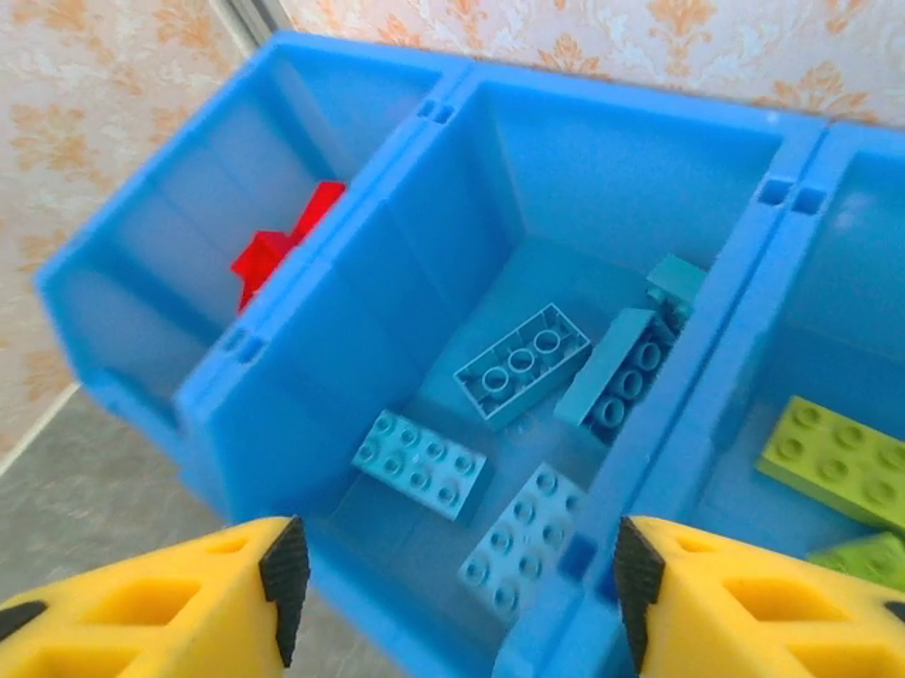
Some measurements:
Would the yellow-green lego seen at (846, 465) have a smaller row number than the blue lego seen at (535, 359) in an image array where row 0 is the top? no
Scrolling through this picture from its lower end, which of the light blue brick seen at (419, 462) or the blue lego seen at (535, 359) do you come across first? the light blue brick
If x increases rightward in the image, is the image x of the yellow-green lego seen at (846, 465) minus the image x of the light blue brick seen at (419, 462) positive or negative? positive
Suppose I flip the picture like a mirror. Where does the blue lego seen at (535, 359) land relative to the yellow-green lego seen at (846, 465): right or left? right
